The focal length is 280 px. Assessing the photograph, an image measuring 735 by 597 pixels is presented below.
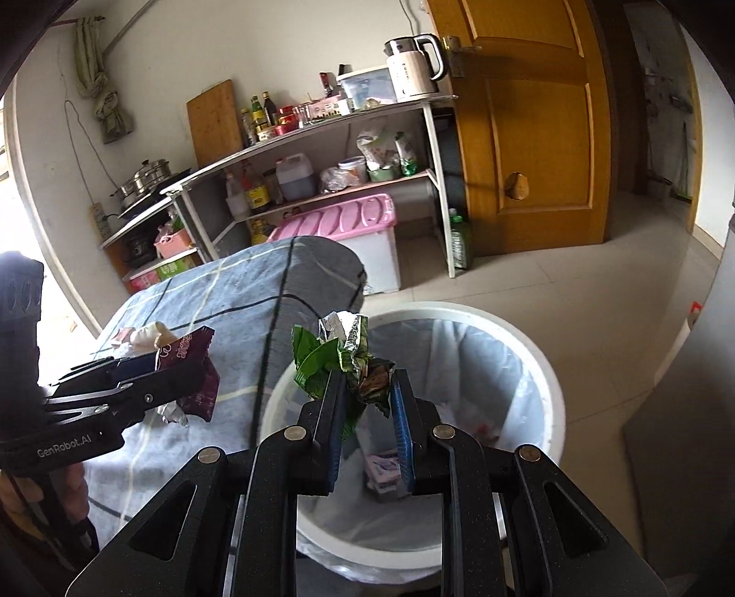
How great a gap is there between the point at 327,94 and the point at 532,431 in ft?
4.577

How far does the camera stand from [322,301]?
42.9 centimetres

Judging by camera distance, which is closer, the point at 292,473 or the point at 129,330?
the point at 292,473

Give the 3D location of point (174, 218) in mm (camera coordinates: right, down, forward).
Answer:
(-863, -408, 1019)

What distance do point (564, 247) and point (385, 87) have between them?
1.084 m

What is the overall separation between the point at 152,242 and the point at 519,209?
179.5 centimetres

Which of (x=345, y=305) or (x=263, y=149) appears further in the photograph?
(x=263, y=149)

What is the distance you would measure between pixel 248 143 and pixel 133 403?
1.453 metres

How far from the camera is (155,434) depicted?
224mm

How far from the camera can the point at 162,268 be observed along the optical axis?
1.187 m

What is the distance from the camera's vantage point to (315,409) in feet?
0.303

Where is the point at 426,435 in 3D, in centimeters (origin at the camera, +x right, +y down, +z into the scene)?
(1.8, 3.8, 7.8)

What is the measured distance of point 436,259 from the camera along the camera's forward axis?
4.140 ft

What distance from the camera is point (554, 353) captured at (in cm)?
73.2

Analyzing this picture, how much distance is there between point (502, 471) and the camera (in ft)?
0.210

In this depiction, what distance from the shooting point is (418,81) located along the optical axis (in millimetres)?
641

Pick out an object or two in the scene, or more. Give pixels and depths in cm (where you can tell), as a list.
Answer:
- table [239,303]: 37.9 cm
- pink-lidded box [340,221]: 107.2 cm
- bin [546,381]: 17.6 cm
- kettle [413,66]
- pale plastic bag [486,362]: 26.3 cm
- shelf [321,124]: 78.8 cm

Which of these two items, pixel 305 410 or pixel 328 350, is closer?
pixel 305 410
